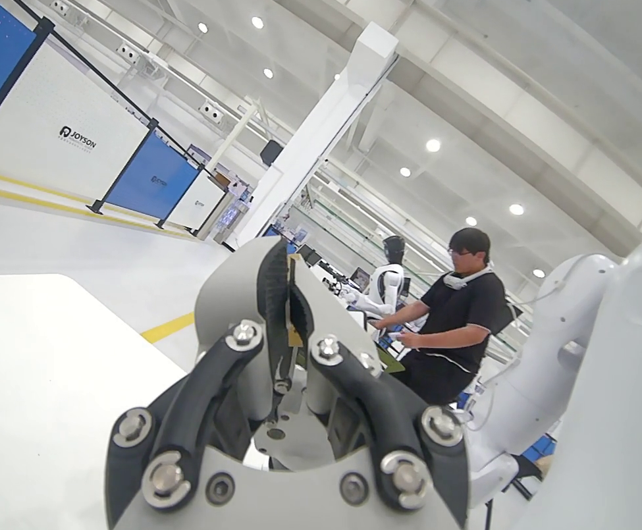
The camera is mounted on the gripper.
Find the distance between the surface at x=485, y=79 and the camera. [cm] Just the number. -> 588.9
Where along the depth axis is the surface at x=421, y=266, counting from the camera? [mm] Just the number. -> 7553
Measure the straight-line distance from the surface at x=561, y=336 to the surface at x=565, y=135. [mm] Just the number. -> 7288
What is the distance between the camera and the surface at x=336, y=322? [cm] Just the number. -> 12.3
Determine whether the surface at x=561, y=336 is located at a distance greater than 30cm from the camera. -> yes
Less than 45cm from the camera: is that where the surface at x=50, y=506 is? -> yes
